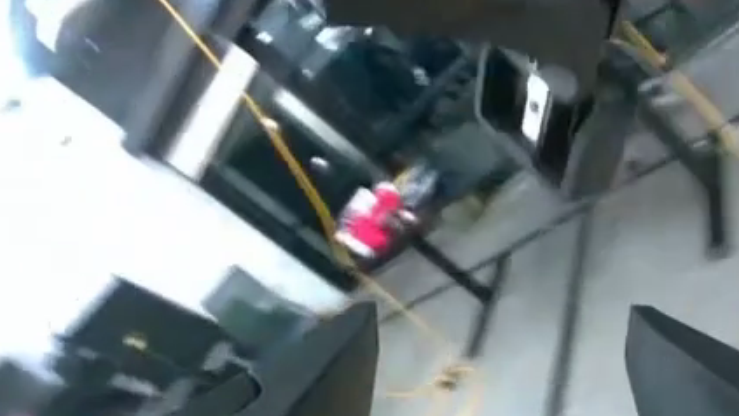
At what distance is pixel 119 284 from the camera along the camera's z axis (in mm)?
3918

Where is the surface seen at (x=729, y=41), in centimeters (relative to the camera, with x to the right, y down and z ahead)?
(196.0, -91.7, 286.8)

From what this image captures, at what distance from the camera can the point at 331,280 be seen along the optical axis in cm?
467.2

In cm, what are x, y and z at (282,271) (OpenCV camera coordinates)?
(-66.9, 50.6, 456.9)

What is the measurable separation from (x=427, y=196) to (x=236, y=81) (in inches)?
75.33

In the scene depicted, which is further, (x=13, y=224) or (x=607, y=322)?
(x=13, y=224)

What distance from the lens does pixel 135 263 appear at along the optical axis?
4.012 meters

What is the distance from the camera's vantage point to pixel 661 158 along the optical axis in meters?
2.747

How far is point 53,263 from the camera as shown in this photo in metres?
3.730

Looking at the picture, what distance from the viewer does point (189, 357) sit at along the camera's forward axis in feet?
13.224

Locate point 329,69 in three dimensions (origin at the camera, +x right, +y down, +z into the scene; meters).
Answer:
(-0.258, -0.945, 3.972)

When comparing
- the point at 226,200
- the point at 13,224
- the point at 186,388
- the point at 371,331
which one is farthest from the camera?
the point at 226,200

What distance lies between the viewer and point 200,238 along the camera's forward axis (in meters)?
4.294

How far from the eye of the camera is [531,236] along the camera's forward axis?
3.481 m

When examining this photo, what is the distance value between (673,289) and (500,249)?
1.710 metres

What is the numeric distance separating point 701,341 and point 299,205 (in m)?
4.436

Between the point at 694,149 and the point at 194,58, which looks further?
the point at 194,58

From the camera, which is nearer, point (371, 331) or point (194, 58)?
point (371, 331)

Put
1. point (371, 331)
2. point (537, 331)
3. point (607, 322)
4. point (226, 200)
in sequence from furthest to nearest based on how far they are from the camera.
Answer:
point (226, 200) → point (537, 331) → point (607, 322) → point (371, 331)

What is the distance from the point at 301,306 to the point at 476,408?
2.195m

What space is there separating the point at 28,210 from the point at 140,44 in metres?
1.216

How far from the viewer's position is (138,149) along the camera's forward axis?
405.2cm

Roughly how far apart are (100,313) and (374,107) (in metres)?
2.230
